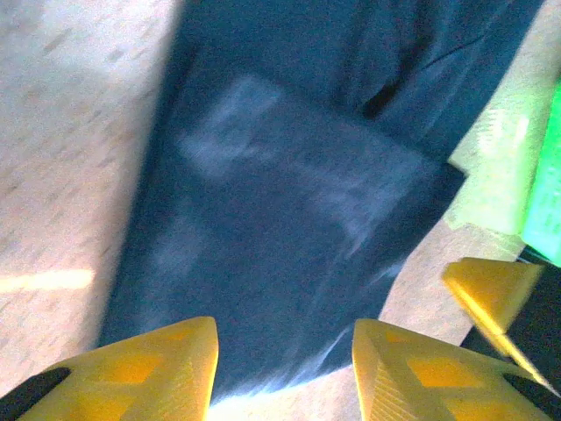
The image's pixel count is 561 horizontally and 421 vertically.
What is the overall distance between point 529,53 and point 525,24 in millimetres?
50

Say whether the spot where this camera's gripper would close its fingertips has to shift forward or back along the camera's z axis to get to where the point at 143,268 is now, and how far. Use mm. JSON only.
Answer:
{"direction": "forward", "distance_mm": 39}

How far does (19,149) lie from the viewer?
0.096m

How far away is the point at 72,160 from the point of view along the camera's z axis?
0.106m

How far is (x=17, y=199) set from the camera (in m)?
0.101

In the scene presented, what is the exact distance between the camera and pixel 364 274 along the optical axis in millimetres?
225

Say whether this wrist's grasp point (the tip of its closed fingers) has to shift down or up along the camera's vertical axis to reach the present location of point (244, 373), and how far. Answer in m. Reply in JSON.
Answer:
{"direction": "down", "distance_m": 0.058}

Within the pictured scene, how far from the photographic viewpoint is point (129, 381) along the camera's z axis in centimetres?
7.3

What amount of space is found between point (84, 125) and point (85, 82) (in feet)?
0.042

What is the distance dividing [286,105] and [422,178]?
11.8 cm

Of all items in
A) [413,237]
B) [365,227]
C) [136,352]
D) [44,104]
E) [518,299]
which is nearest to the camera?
[136,352]

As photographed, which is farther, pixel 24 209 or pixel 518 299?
pixel 518 299

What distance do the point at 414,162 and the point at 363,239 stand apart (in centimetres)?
5.4

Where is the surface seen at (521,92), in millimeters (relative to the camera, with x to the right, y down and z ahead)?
(203, -99, 284)

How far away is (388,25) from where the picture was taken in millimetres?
156

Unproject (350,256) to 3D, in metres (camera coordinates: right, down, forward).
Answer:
(0.043, 0.028, 0.209)

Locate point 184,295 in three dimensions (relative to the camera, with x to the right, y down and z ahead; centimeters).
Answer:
(-4.2, 3.7, 14.8)

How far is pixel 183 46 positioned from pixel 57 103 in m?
0.042

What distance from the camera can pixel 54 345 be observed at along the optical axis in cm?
13.1

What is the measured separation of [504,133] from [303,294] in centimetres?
24.3

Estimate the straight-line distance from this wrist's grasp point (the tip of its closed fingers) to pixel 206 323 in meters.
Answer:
0.022

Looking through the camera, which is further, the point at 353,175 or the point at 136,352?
the point at 353,175

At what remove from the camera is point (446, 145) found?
8.98 inches

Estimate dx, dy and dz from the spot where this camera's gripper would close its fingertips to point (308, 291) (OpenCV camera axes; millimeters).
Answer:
(15, 13, 105)

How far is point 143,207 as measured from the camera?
124mm

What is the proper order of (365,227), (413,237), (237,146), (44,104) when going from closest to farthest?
(44,104) → (237,146) → (365,227) → (413,237)

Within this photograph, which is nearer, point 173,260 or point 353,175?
point 173,260
